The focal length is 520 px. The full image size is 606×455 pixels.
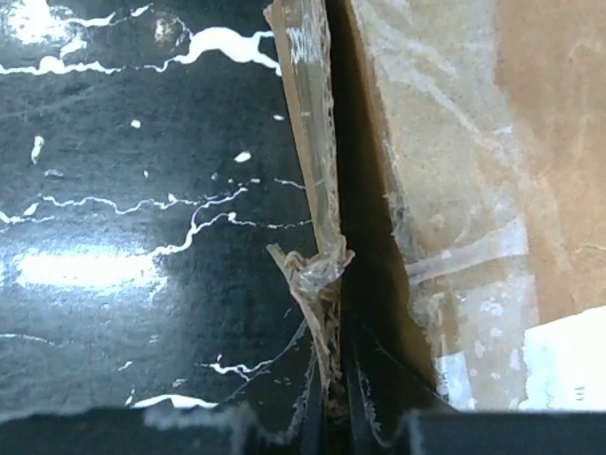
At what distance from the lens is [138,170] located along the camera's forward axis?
0.150 meters

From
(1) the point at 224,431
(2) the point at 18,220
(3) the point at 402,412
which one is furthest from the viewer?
(2) the point at 18,220

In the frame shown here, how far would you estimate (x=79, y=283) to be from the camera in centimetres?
15.0

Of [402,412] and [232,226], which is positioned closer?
[402,412]

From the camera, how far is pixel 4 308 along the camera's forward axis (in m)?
0.148

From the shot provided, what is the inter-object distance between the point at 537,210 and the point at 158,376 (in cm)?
11.7

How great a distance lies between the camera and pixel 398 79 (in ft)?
0.277

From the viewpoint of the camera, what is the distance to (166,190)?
0.495ft

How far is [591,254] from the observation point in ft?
0.295

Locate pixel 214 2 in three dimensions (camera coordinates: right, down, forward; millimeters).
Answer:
(-24, -62, 148)

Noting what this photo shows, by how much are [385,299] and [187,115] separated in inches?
3.20

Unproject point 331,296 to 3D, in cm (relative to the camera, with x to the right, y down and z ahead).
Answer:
(0.5, 1.3, 9.5)

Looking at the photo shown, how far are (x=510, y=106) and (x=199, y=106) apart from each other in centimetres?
9.1

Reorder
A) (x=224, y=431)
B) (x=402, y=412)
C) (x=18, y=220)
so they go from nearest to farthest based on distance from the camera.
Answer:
(x=224, y=431) → (x=402, y=412) → (x=18, y=220)

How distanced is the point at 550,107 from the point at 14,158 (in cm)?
13.3

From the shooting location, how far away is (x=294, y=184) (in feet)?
0.509

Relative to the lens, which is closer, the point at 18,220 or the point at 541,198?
the point at 541,198

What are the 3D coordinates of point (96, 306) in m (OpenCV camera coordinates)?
(-0.058, 0.022, 0.151)

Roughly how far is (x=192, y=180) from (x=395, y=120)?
0.267 feet

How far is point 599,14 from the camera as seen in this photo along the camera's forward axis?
0.286ft

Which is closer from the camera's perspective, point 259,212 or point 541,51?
point 541,51

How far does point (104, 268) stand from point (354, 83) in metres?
0.095

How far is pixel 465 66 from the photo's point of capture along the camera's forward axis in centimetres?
8.5
